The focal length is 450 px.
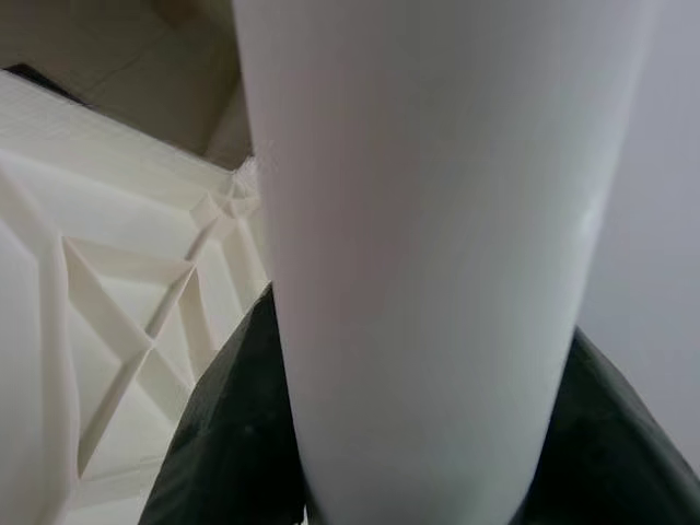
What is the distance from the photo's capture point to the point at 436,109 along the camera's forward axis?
4.4 cm

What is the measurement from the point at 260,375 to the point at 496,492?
34 millimetres

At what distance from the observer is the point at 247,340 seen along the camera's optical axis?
66 millimetres

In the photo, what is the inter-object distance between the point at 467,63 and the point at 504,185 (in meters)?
0.013

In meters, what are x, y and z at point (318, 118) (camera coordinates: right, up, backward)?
(-0.004, 0.016, -0.048)

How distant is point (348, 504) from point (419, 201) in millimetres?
40

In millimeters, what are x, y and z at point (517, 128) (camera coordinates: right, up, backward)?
(16, 13, -45)

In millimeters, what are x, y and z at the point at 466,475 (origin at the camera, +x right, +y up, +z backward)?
(13, -26, -54)

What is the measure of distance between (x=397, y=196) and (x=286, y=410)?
33 mm

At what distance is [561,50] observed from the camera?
0.042 metres

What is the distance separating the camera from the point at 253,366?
62 millimetres

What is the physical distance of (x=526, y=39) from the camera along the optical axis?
0.042 m

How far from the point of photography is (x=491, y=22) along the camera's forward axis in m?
0.042

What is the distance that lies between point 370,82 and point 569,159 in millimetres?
23

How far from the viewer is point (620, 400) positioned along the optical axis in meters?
0.060

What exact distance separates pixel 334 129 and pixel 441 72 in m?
0.012

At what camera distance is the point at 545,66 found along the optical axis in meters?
0.043

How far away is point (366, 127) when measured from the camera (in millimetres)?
46
